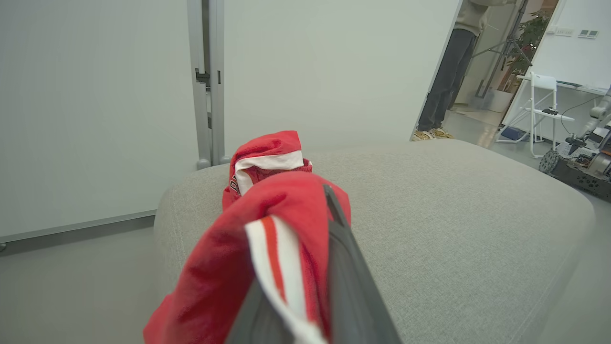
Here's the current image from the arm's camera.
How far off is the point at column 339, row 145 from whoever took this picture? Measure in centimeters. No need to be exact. 100 centimeters
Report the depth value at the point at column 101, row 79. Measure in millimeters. 543 millimeters
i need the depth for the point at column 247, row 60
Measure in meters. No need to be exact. 0.67 meters
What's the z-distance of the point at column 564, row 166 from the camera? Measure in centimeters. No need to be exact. 157 centimeters
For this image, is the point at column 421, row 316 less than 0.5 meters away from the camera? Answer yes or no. Yes
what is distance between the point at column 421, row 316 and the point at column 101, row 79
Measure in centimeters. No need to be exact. 79 centimeters
